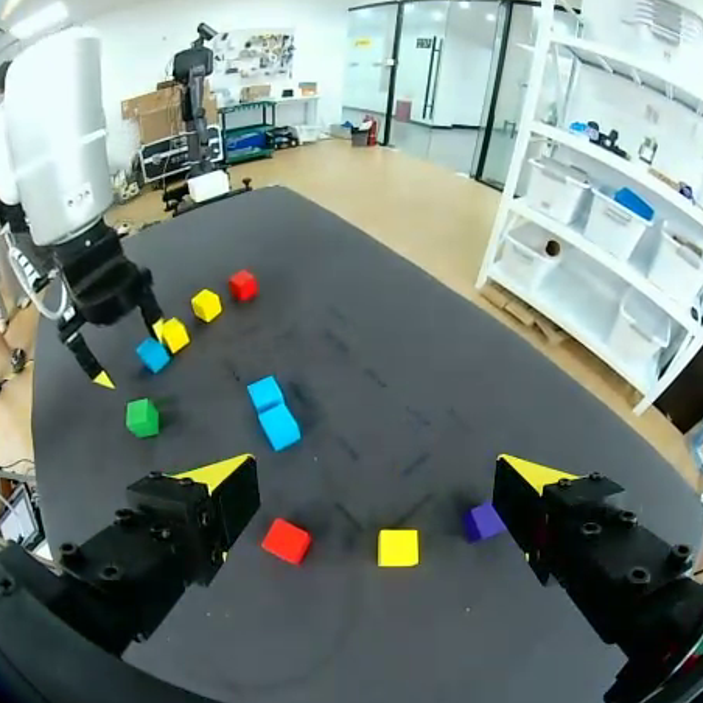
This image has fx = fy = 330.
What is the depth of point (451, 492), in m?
0.297
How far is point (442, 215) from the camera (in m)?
2.335
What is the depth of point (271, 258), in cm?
53.2
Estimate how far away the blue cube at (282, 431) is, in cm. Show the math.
Real span ≈ 4.1 cm
Edges: (270, 407), (289, 445)
Span in the image = √((289 − 270)² + (445 − 407)²) = 42 px
Depth = focal length × real span ÷ span in the image = 330 × 4.1 ÷ 42 = 32.2 cm
